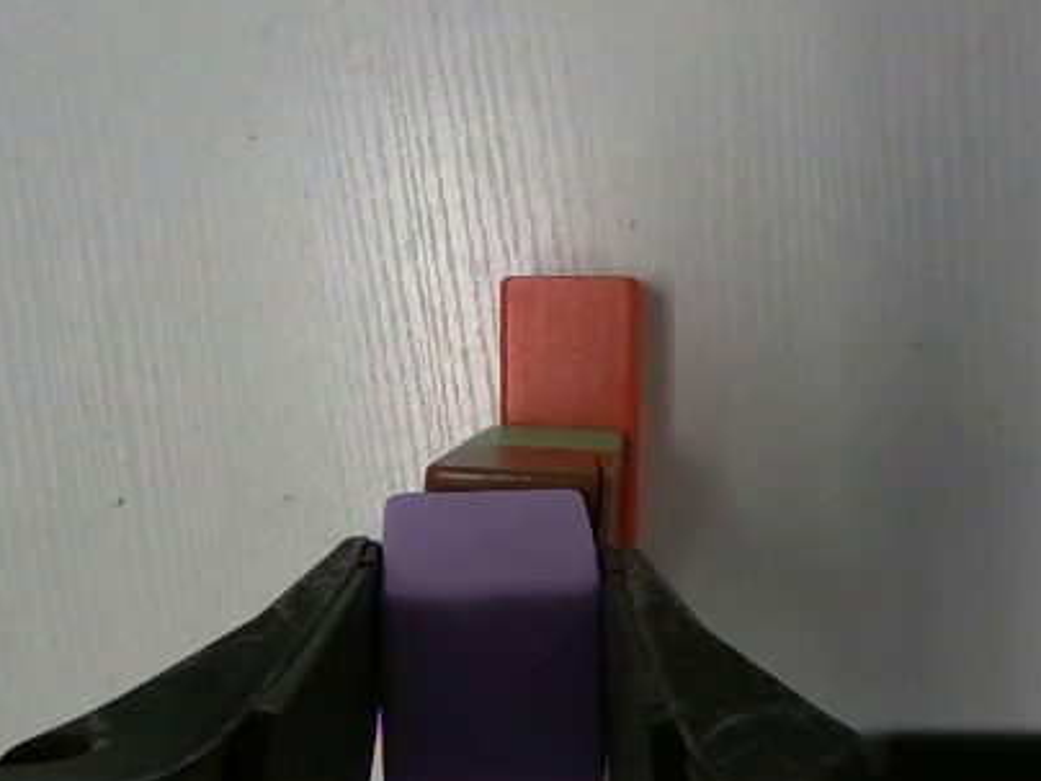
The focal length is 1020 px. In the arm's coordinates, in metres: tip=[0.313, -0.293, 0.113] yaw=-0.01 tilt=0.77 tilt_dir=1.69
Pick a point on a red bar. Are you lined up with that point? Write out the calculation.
Red bar: pixel (573, 369)
Spot straight below the gripper: (495, 569)
Offset right in the image ≈ 0.004 m
Offset up in the image ≈ 0.026 m
Image right, in the arm's axes = (cos(yaw), sin(yaw)) = (cos(-0.01), sin(-0.01)) = (1.000, -0.010)
Image up, in the arm's axes = (-sin(yaw), cos(yaw)) = (0.010, 1.000)
Move = offset right * image right + offset up * image up = 0.004 * (1.000, -0.010) + 0.026 * (0.010, 1.000) = (0.004, 0.026) m
Target = tip + move = (0.313, -0.293) + (0.004, 0.026) = (0.317, -0.267) m
Distance to move = sqrt(0.004^2 + 0.026^2) = 0.026 m
Lined up (within 0.02 m)? 0.026 >= 0.02, so no
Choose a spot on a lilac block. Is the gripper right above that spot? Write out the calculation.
Lilac block: pixel (488, 666)
Spot straight below the gripper: (495, 569)
Offset right in the image ≈ 0.002 m
Offset up in the image ≈ -0.009 m
Image right, in the arm's axes = (cos(yaw), sin(yaw)) = (cos(-0.01), sin(-0.01)) = (1.000, -0.010)
Image up, in the arm's axes = (-sin(yaw), cos(yaw)) = (0.010, 1.000)
Move = offset right * image right + offset up * image up = 0.002 * (1.000, -0.010) + (-0.009) * (0.010, 1.000) = (0.002, -0.009) m
Target = tip + move = (0.313, -0.293) + (0.002, -0.009) = (0.315, -0.302) m
Distance to move = sqrt(0.002^2 + (-0.009)^2) = 0.009 m
Lined up (within 0.02 m)? 0.009 < 0.02, so yes
